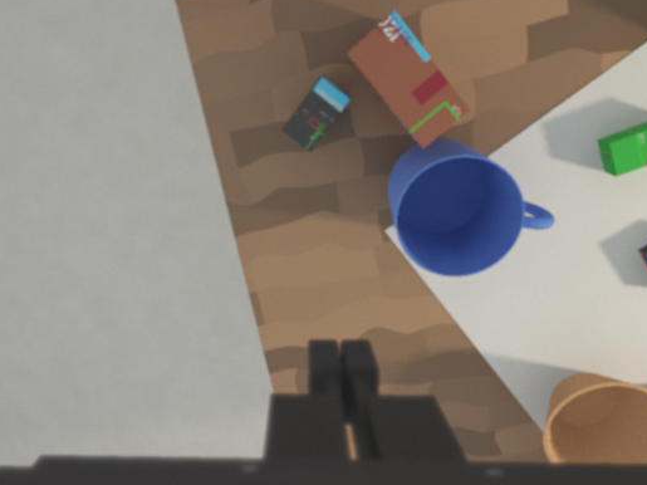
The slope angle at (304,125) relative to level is 0°.
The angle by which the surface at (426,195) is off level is 0°.
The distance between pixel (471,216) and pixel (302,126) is 20cm.
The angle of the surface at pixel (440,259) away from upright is 1°.
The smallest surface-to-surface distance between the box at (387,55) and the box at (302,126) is 2cm.
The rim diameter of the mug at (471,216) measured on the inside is 9cm.
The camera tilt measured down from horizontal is 72°.
